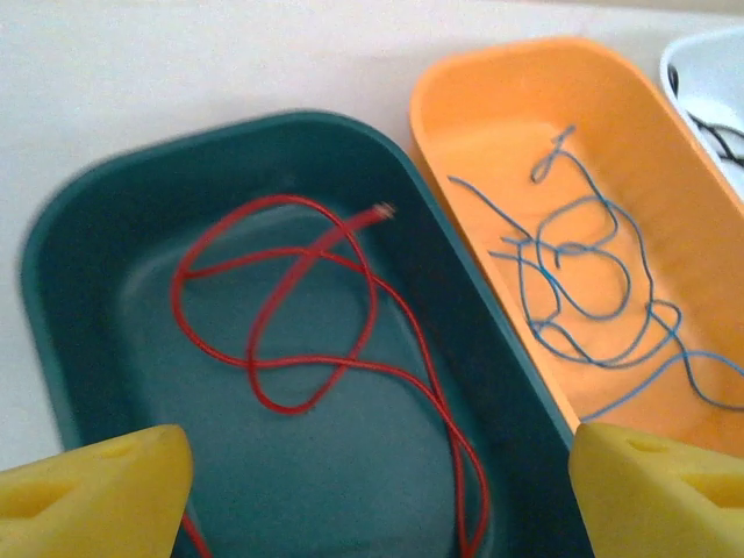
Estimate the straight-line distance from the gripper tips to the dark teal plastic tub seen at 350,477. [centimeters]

13.8 centimeters.

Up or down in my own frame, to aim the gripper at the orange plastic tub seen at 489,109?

To aim directly at the orange plastic tub seen at 489,109, the end effector must shift, in its own frame, up.

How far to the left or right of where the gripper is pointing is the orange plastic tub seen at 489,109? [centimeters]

7.2 centimeters to the right, more or less.

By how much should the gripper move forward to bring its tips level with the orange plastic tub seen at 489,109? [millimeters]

Something like 243 millimeters.

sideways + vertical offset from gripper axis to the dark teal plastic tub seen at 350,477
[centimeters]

It's 1.3 centimeters to the left and 10.7 centimeters down.

